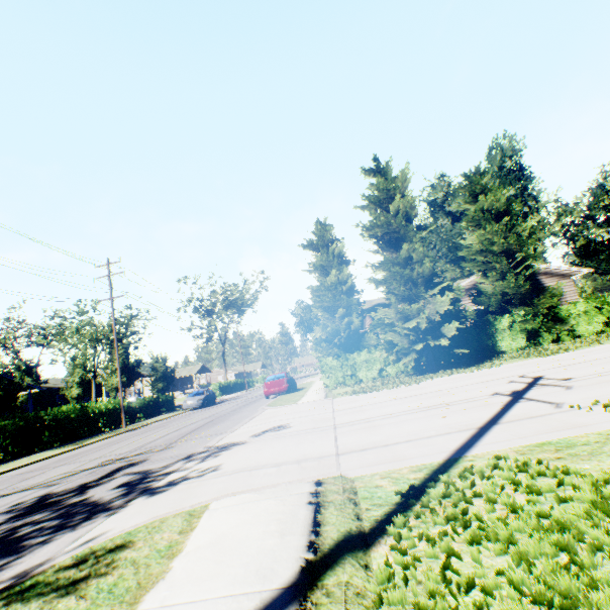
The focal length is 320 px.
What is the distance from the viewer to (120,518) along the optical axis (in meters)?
4.30

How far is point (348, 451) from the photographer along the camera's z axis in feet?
17.9

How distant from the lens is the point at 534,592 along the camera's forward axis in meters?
1.79

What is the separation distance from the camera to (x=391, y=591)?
2.00 meters

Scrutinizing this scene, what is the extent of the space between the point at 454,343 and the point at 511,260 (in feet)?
21.8

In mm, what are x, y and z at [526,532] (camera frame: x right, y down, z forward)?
(1626, 1675, 2363)

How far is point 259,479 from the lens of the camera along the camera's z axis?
478 centimetres

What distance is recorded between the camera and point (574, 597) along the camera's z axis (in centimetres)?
168

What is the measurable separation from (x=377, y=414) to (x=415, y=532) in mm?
5814

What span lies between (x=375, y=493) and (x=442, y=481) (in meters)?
0.74

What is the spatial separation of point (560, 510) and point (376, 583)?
59.5 inches

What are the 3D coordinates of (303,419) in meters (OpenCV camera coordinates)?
(-0.05, 3.50, 9.72)

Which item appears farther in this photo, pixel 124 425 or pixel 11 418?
pixel 124 425

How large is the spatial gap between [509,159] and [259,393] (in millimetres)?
65308

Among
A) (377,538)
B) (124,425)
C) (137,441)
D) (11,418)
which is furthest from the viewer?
(124,425)

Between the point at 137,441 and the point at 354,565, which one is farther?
the point at 137,441

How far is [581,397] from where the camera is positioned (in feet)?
19.7

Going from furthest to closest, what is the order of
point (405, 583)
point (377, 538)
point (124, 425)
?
point (124, 425) > point (377, 538) > point (405, 583)

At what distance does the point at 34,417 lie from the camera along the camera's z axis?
17085 millimetres

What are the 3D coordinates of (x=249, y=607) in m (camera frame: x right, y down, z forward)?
(-0.35, 1.95, 2.02)

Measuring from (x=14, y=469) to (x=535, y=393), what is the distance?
17387 mm

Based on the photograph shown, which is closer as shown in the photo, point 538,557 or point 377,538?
point 538,557

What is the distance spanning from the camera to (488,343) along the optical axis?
19.5 meters
